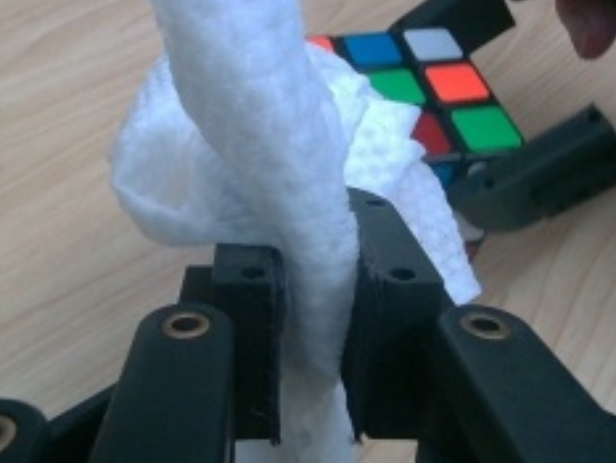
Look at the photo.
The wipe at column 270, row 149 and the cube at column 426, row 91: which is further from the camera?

The cube.

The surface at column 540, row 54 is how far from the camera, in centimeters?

Approx. 29.1 centimeters.

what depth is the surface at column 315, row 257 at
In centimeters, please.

Approx. 8.2 centimeters.

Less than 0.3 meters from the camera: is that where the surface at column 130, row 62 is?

Yes.

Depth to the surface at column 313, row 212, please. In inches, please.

Approx. 3.1 inches.

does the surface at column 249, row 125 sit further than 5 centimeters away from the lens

Yes.

